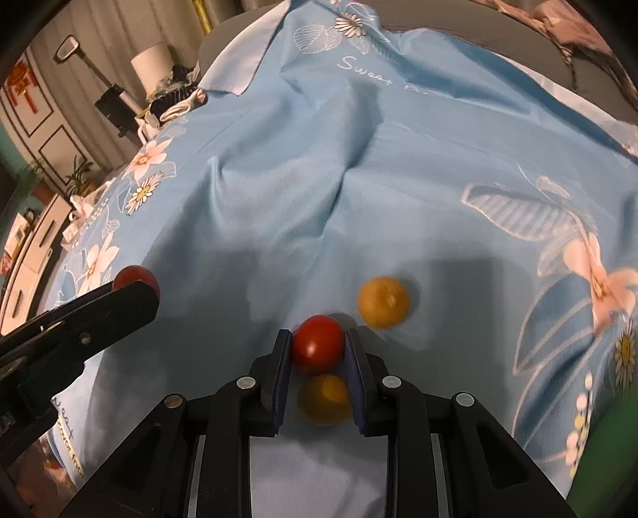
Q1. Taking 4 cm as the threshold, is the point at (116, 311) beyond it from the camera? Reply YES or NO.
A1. YES

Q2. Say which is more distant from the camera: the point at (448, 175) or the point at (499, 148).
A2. the point at (499, 148)

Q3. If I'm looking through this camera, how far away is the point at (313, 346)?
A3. 10.8 cm

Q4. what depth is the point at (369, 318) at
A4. 11.5 cm

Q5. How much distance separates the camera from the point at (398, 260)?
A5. 14.0 cm

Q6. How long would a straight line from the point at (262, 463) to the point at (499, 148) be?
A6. 32.7 cm

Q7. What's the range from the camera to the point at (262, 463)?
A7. 9.9 cm

